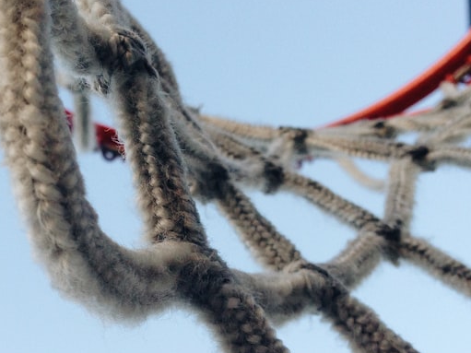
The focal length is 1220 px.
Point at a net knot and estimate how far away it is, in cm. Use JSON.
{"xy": [123, 54], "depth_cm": 33.9}
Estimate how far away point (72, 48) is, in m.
0.32
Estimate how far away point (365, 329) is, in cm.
38.7
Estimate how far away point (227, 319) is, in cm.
31.2
